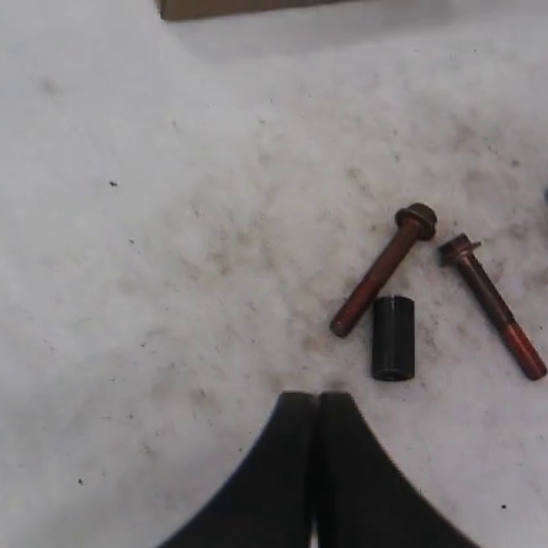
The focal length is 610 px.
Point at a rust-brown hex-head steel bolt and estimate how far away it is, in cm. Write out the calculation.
Position in the image: (456, 253)
Opposite edges: (453, 239), (527, 377)
Size in the image = √((527 − 453)² + (377 − 239)²) = 157 px
Physical size ≈ 7.1 cm
Distance from the camera = focal length × physical size ÷ size in the image = 610 × 7.1 ÷ 157 = 27.6 cm
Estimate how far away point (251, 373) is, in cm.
24.3
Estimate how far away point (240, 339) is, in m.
0.247
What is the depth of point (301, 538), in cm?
7.3
